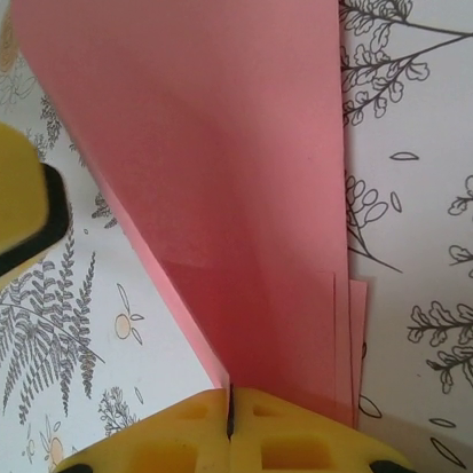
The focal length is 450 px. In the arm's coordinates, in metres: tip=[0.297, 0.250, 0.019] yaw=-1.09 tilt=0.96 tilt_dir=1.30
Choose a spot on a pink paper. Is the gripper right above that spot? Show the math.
Pink paper: at (189, 77)
Going straight down, the gripper lands at: (256, 404)
Offset right in the picture ≈ -0.006 m
Offset up in the picture ≈ 0.074 m
Picture right, in the arm's axes = (cos(yaw), sin(yaw)) = (cos(-1.09), sin(-1.09)) = (0.462, -0.887)
Picture up, in the arm's axes = (-sin(yaw), cos(yaw)) = (0.887, 0.462)
Move = offset right * picture right + offset up * picture up = -0.006 * (0.462, -0.887) + 0.074 * (0.887, 0.462) = (0.063, 0.040) m
Target = tip + move = (0.297, 0.250) + (0.063, 0.040) = (0.360, 0.290) m
Length of the move = sqrt(0.063^2 + 0.040^2) = 0.075 m
Lined up (within 0.02 m)? 0.075 >= 0.02, so no
